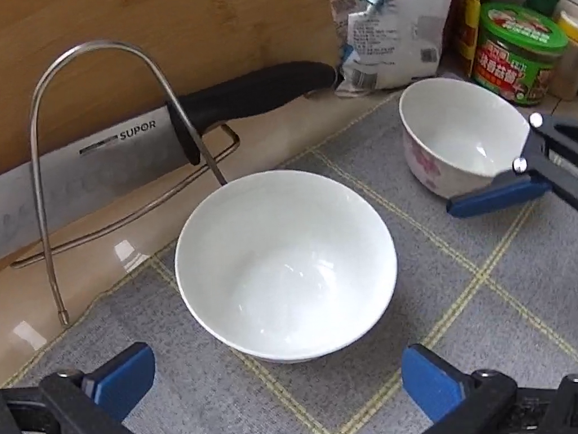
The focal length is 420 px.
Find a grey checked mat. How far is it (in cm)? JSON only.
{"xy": [481, 298], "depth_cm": 25.4}
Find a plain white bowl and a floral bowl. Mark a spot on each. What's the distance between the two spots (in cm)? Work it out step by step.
Plain white bowl: at (286, 265), depth ≈ 26.4 cm
Floral bowl: at (457, 136), depth ≈ 32.3 cm
Difference in the image plane ≈ 18.0 cm
Depth difference = 32.3 - 26.4 = 5.9 cm
Straight-line distance = sqrt(difference in the image plane^2 + depth difference^2) = sqrt(18.0^2 + 5.9^2) = 18.9 cm
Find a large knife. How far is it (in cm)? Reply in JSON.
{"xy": [70, 186], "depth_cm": 21.1}
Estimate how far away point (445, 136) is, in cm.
32.4
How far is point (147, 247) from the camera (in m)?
0.28
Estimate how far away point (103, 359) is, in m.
0.23
